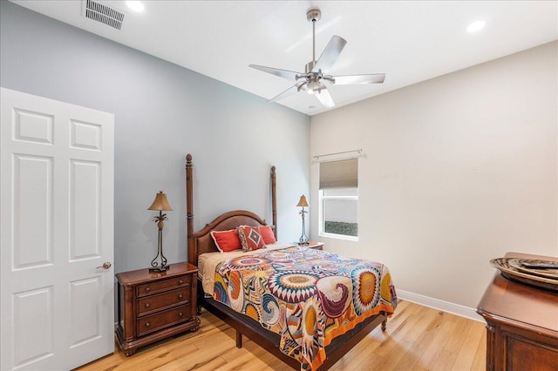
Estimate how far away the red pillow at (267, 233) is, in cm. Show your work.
Endpoints: (264, 225), (271, 244)
Real span ≈ 31.3 cm
Apparent span = √((271 − 264)² + (244 − 225)²) = 20 px
Focal length ≈ 250 px
Depth = focal length × real span ÷ apparent span = 250 × 31.3 ÷ 20 = 391.2 cm
